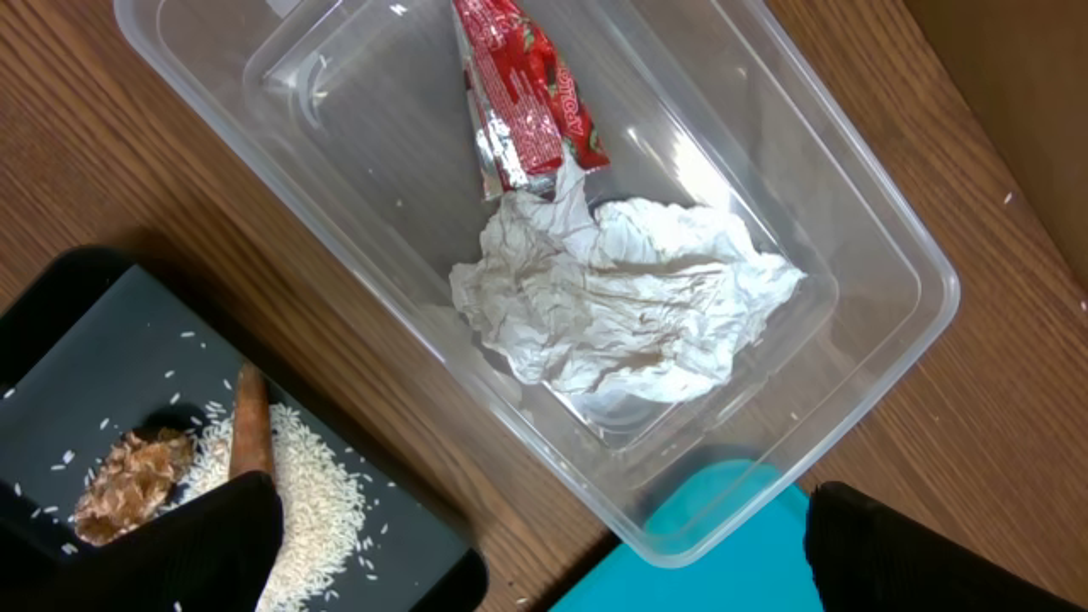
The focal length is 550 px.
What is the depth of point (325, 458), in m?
0.315
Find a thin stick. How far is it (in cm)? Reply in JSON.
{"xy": [252, 432], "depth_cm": 29.1}
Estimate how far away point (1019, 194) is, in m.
0.354
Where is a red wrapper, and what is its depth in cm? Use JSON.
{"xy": [527, 94], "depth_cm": 26.9}
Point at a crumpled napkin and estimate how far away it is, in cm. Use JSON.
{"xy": [629, 315], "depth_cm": 29.3}
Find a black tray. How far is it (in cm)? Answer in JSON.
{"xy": [102, 340], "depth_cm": 29.2}
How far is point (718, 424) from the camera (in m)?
0.339
